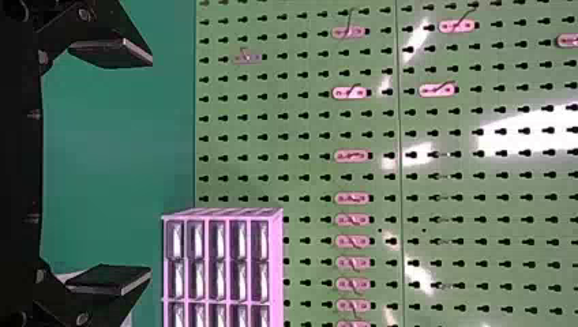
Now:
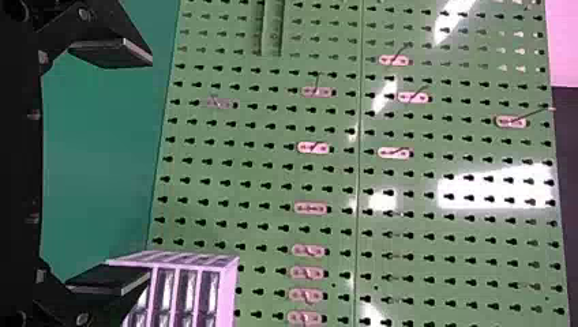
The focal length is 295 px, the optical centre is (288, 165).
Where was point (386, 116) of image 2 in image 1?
[426, 51]
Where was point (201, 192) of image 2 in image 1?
[239, 149]
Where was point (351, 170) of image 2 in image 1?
[390, 113]
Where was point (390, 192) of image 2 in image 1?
[434, 133]
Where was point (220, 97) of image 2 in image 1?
[248, 50]
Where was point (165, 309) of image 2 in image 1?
[220, 258]
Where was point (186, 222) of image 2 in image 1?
[229, 179]
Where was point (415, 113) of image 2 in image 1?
[459, 44]
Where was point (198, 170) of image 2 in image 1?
[234, 127]
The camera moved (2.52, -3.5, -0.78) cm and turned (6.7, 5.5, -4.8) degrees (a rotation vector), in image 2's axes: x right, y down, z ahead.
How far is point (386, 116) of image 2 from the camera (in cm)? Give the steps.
Match in image 1: (426, 51)
Lens distortion: small
Corrected for the turn = (426, 51) rotated by (-6.7, -5.5, 4.8) degrees = (396, 102)
Disparity in y = 102 - 116 = -14 px
Pixels from centre = 102 - 165 = -63 px
Depth = (focal length * move down - pixels from centre * move ahead) / disparity = (295 * (-3.5) - (-63) * (-0.78)) / (-14) = (-1032.5 - 49.14) / (-14) = -1081.64 / (-14) = 77.3 cm
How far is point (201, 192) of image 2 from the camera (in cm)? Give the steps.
Match in image 1: (239, 149)
Lens distortion: small
Corrected for the turn = (239, 149) rotated by (-6.7, -5.5, 4.8) degrees = (209, 178)
Disparity in y = 178 - 192 = -14 px
Pixels from centre = 178 - 165 = 13 px
Depth = (focal length * move down - pixels from centre * move ahead) / disparity = (295 * (-3.5) - 13 * (-0.78)) / (-14) = (-1032.5 - (-10.14)) / (-14) = -1022.36 / (-14) = 73.0 cm
